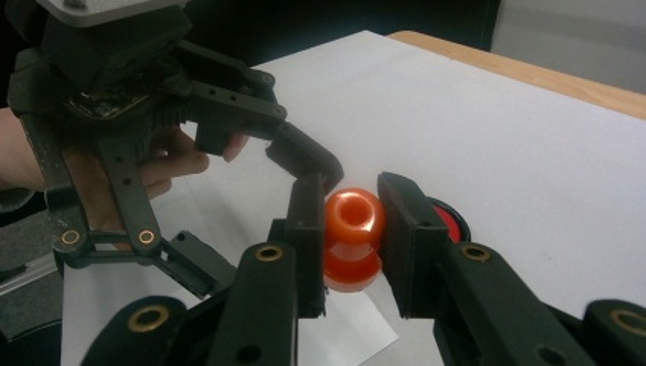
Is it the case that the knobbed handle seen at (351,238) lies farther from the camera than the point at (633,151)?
No.

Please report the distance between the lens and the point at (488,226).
0.238 m.

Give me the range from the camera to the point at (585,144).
0.296 m.

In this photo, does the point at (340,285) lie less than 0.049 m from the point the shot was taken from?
No.

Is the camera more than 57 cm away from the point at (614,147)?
No.

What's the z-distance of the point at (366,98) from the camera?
0.405 m.

